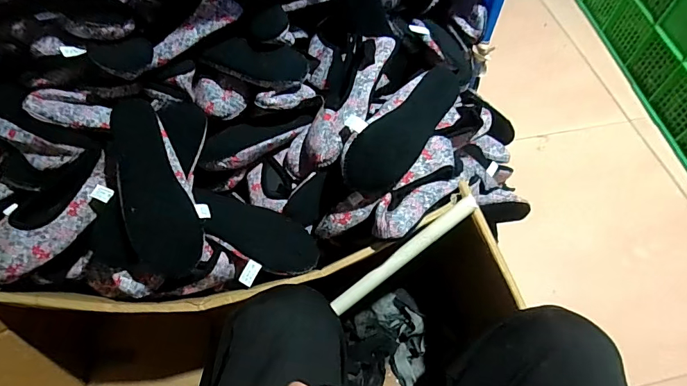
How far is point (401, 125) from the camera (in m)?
0.640
